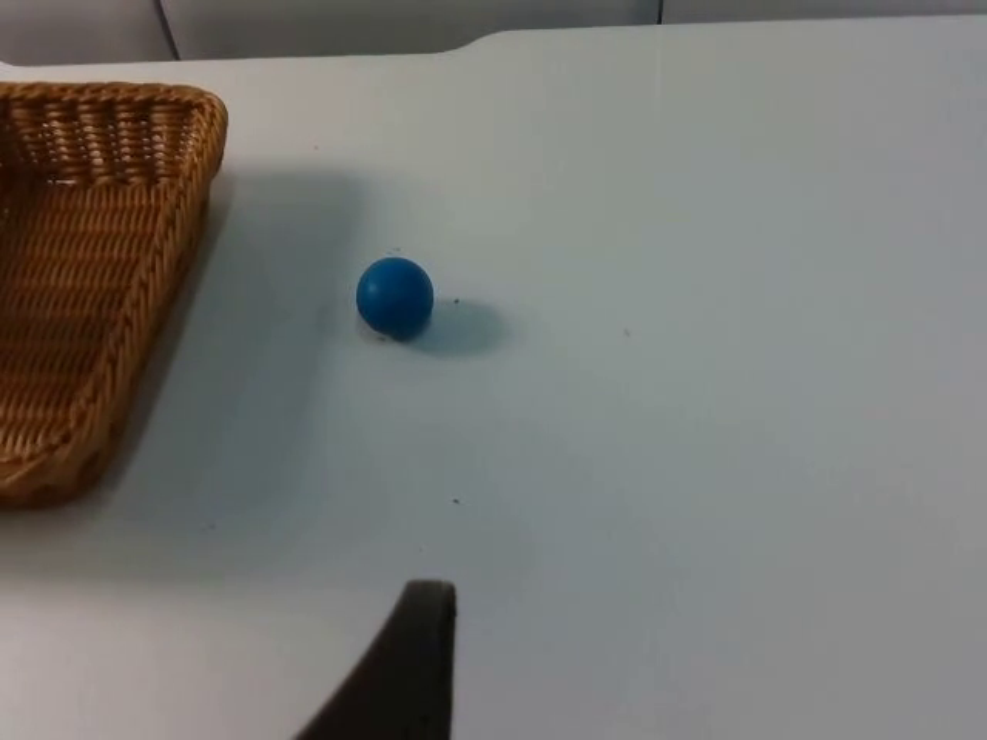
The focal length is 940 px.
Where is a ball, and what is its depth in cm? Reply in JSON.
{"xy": [397, 298], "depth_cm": 50.0}
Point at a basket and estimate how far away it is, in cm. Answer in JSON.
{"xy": [93, 262], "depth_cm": 56.1}
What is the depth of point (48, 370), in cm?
50.3
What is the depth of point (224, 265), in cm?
57.5
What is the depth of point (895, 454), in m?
0.46
